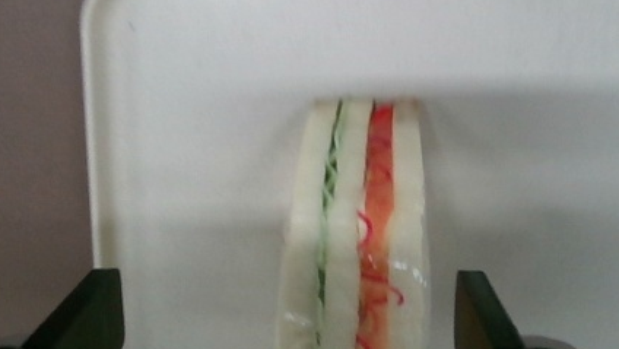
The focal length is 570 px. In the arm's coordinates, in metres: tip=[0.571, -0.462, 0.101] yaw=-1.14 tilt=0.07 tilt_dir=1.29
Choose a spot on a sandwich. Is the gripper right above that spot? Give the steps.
Sandwich: at (354, 265)
Spot straight below the gripper: (301, 250)
Gap right in the picture ≈ 0.017 m
Gap up in the picture ≈ -0.003 m
Picture right, in the arm's axes = (cos(yaw), sin(yaw)) = (cos(-1.14), sin(-1.14)) = (0.418, -0.909)
Picture up, in the arm's axes = (-sin(yaw), cos(yaw)) = (0.909, 0.418)
Move = gap right · picture right + gap up · picture up = 0.017 · (0.418, -0.909) + (-0.003) · (0.909, 0.418) = (0.004, -0.017) m
Target = tip + move = (0.571, -0.462) + (0.004, -0.017) = (0.575, -0.479) m
Length of the move = √(0.004² + (-0.017)²) = 0.017 m
Lined up (within 0.02 m)? 0.017 < 0.02, so yes
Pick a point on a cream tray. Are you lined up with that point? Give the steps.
Cream tray: at (193, 104)
Spot straight below the gripper: (301, 250)
Gap right in the picture ≈ -0.057 m
Gap up in the picture ≈ 0.038 m
Picture right, in the arm's axes = (cos(yaw), sin(yaw)) = (cos(-1.14), sin(-1.14)) = (0.418, -0.909)
Picture up, in the arm's axes = (-sin(yaw), cos(yaw)) = (0.909, 0.418)
Move = gap right · picture right + gap up · picture up = -0.057 · (0.418, -0.909) + 0.038 · (0.909, 0.418) = (0.011, 0.068) m
Target = tip + move = (0.571, -0.462) + (0.011, 0.068) = (0.582, -0.394) m
Length of the move = √(0.011² + 0.068²) = 0.069 m
Lined up (within 0.02 m)? 0.069 ≥ 0.02, so no
